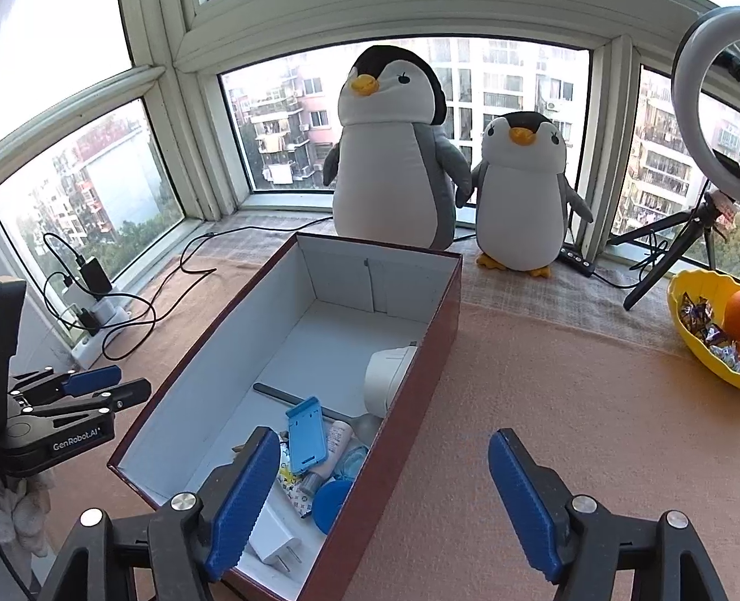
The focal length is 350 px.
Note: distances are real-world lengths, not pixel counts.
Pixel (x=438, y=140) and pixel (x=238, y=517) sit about 17.2 in from each other.
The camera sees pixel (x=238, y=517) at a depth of 2.8 in.
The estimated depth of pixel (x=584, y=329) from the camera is 14.1 in.
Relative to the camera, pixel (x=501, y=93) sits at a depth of 16.0 in.
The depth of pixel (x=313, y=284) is 17.0 in.
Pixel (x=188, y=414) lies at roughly 10.8 in from the camera.
